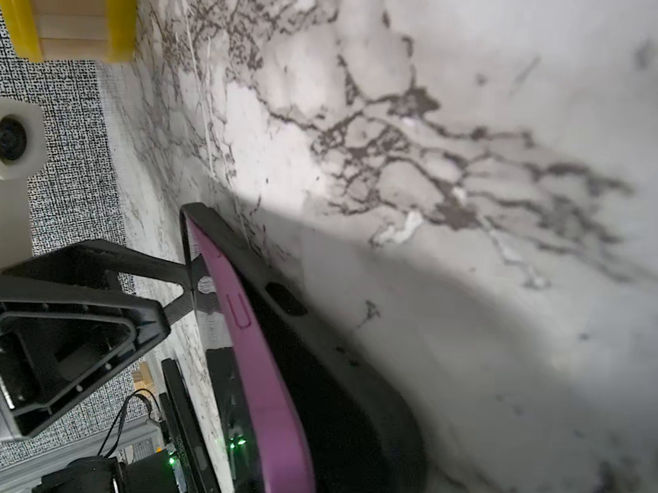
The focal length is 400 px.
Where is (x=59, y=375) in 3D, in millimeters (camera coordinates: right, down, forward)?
(-123, 55, 167)

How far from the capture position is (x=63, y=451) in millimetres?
704

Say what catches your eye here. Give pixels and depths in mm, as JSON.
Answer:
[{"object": "phone case", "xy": [357, 427], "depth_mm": 81}, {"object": "purple phone", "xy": [271, 396], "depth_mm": 76}]

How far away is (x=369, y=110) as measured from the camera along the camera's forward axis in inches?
3.19

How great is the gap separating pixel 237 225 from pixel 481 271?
109 millimetres

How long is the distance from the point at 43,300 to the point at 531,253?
0.173m

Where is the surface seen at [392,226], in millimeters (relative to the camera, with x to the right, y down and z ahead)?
(12, -4, 82)

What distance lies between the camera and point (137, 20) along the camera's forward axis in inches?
9.02

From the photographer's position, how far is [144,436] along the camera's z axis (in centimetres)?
64.2

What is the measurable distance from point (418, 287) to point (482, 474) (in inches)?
1.32

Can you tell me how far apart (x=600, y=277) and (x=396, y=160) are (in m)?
0.038

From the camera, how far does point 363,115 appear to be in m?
0.082

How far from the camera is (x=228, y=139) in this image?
0.146 m

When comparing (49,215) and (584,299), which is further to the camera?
(49,215)

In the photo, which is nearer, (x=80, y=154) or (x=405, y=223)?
(x=405, y=223)

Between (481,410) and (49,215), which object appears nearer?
(481,410)

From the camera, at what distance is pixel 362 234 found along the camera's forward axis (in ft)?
0.294

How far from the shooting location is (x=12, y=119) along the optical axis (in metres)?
0.174
